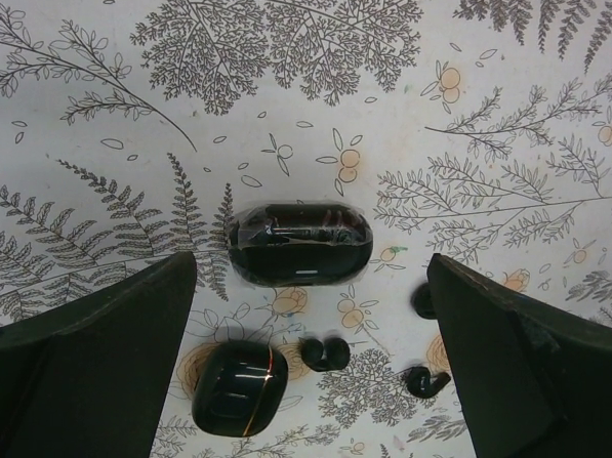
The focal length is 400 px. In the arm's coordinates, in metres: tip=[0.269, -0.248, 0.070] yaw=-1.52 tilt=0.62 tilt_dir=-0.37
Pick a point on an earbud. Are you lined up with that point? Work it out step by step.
Earbud: at (329, 356)
Where the gripper would land if lowered vertically: (295, 239)
Offset right in the picture ≈ 0.022 m
Offset up in the picture ≈ -0.078 m
Picture right, in the arm's axes = (cos(yaw), sin(yaw)) = (cos(-1.52), sin(-1.52)) = (0.051, -0.999)
Picture up, in the arm's axes = (-sin(yaw), cos(yaw)) = (0.999, 0.051)
Move = offset right * picture right + offset up * picture up = 0.022 * (0.051, -0.999) + (-0.078) * (0.999, 0.051) = (-0.077, -0.026) m
New position = tip + move = (0.269, -0.248) + (-0.077, -0.026) = (0.192, -0.274) m
Distance to move = sqrt((-0.077)^2 + (-0.026)^2) = 0.081 m
Lined up (within 0.02 m)? 0.081 >= 0.02, so no
